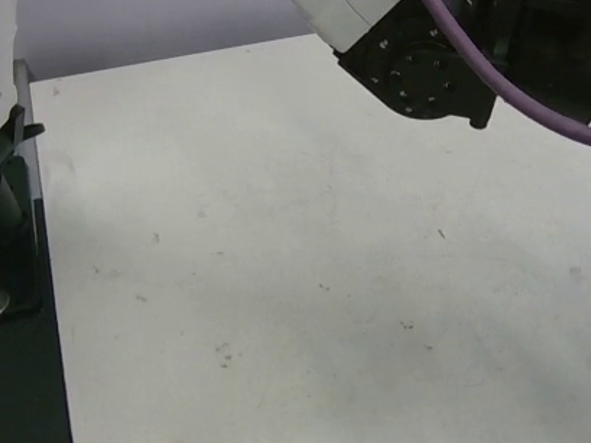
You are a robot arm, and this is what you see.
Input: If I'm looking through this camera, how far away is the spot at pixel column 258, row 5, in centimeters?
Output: About 74.5 cm.
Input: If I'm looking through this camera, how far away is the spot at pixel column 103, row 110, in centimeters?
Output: About 61.8 cm.
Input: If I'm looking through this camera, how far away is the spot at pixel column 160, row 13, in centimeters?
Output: About 72.4 cm.
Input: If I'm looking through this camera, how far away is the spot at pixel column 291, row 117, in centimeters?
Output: About 59.5 cm.
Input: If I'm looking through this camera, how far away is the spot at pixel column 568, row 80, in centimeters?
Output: About 26.0 cm.
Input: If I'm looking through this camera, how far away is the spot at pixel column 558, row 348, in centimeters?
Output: About 41.8 cm.
